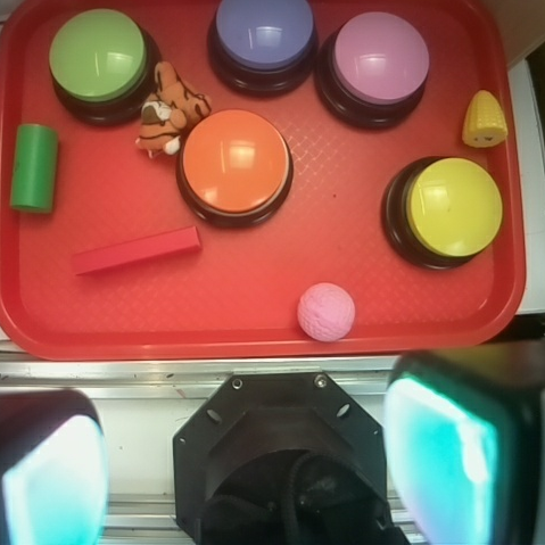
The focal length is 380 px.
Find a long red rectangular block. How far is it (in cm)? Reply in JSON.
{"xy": [135, 250], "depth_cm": 25.7}
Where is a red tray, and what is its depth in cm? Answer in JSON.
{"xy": [245, 307], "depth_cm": 28.5}
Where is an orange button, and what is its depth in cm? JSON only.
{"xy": [236, 162], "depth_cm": 25.4}
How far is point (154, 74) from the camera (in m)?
0.271
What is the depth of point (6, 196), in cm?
27.3
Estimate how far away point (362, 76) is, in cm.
26.2
